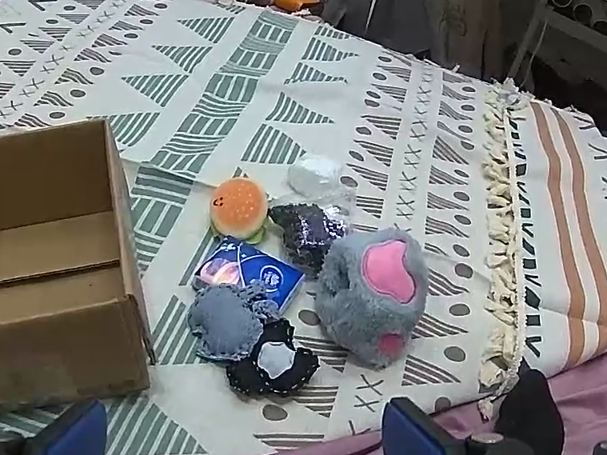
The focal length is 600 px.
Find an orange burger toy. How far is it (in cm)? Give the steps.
Pixel: (239, 205)
Endpoints: (209, 208), (267, 208)
Size in the image = 267 - 209 = 58 px
True size ≈ 5.0 cm
Depth = focal length * true size / size in the image = 600 * 5.0 / 58 = 51.7 cm
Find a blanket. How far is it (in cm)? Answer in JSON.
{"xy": [221, 76], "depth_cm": 70.8}
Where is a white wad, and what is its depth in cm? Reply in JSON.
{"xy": [313, 172], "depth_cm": 55.4}
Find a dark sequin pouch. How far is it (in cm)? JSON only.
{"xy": [307, 228], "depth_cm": 50.0}
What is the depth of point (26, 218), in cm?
50.9
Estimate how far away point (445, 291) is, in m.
0.509
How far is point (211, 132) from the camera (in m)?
0.627
